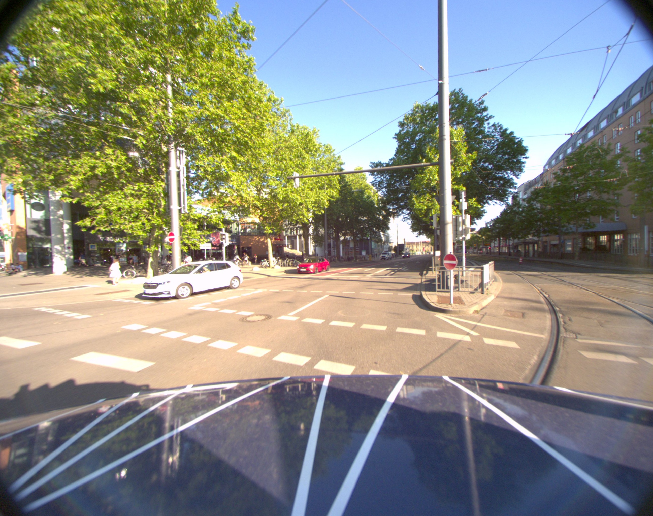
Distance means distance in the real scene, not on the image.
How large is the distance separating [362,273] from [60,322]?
17611 mm

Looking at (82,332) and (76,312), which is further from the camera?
(76,312)

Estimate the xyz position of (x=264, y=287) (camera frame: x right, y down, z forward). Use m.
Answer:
(-3.42, 1.47, 12.36)

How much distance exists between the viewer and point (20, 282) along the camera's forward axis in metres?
16.8

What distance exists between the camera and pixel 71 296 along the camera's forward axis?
1071 cm

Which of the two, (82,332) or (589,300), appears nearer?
(82,332)

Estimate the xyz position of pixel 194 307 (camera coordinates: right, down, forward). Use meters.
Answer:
(-4.61, 1.61, 7.95)

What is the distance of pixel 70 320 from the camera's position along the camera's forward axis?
21.6 ft

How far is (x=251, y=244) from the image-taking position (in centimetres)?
5714

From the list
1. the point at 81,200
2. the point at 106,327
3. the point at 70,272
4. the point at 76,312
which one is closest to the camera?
the point at 106,327

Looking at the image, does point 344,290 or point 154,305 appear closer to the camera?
point 154,305

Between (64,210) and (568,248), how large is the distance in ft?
282

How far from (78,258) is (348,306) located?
43.4m

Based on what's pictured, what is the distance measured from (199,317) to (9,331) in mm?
4211

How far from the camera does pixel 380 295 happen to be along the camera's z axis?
947 centimetres

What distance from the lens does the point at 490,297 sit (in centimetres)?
854

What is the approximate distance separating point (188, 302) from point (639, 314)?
1419 cm

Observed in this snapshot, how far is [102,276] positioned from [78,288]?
874 centimetres

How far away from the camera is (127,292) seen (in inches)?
461

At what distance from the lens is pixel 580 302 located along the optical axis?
7759 millimetres

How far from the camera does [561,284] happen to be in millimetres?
12070

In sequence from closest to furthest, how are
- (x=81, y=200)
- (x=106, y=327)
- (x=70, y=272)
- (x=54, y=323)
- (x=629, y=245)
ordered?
1. (x=106, y=327)
2. (x=54, y=323)
3. (x=81, y=200)
4. (x=70, y=272)
5. (x=629, y=245)

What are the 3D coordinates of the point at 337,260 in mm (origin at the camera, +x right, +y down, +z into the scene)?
(1870, -80, 45021)
